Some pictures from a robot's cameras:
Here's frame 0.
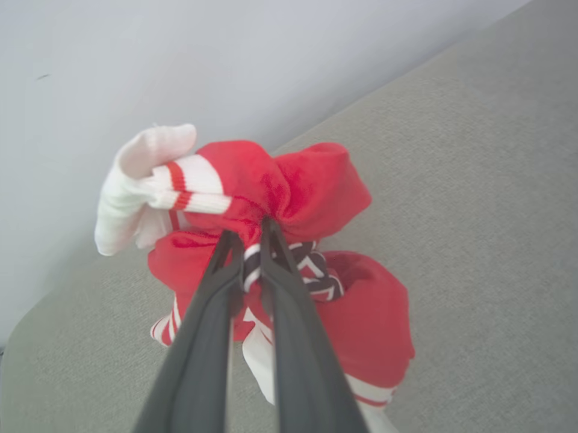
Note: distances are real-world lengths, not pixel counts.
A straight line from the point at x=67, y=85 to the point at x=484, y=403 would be 53.2 cm long.
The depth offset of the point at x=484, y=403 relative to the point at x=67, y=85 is -8.2 cm.
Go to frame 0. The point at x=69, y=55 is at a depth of 30.2 cm.
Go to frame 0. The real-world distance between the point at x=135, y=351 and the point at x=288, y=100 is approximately 46.0 cm.
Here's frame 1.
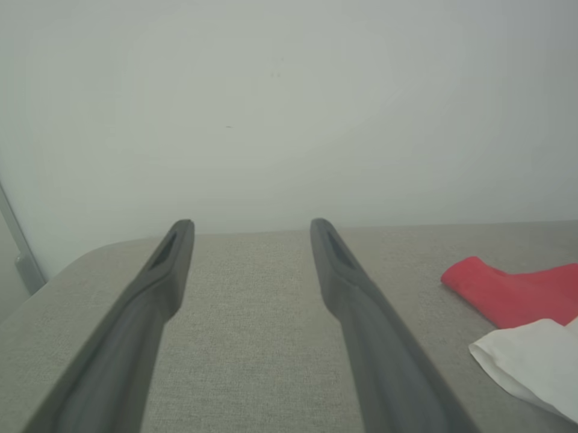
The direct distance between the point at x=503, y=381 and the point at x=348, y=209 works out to 47.9 cm.
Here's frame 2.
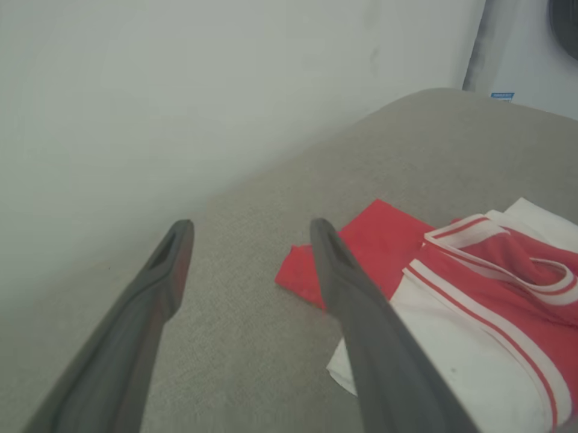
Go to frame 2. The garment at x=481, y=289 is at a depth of 24.4 cm.
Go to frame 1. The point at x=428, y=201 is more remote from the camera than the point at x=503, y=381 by 44.7 cm.
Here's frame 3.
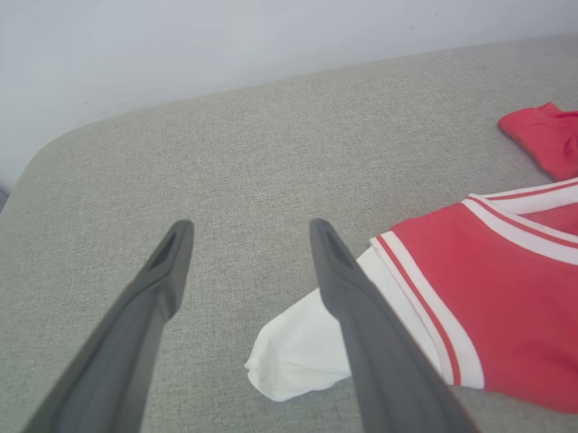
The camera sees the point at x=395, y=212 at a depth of 25.0 cm.
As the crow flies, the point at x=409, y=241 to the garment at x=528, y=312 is 7.7 cm.
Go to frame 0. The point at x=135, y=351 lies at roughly 29.1 cm from the camera.
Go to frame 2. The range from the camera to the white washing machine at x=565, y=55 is 90.8 cm.
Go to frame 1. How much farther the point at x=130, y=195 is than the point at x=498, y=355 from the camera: 43.1 cm.
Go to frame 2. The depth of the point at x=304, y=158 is 48.6 cm.
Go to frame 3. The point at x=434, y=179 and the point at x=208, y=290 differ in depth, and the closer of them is the point at x=208, y=290.
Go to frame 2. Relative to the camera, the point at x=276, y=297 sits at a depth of 29.1 cm.
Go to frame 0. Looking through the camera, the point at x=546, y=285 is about 27.4 cm away.
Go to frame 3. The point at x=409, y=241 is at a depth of 21.7 cm.
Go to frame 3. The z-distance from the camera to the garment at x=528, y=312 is 18.0 cm.
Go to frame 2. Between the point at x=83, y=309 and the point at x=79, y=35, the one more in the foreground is the point at x=83, y=309.
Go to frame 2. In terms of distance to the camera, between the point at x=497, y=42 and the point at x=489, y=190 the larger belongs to the point at x=497, y=42.
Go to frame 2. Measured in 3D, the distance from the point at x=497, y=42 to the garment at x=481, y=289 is 106.9 cm.
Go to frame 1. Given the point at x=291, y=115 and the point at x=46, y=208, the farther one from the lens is the point at x=46, y=208.
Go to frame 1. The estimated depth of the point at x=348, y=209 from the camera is 69.9 cm.
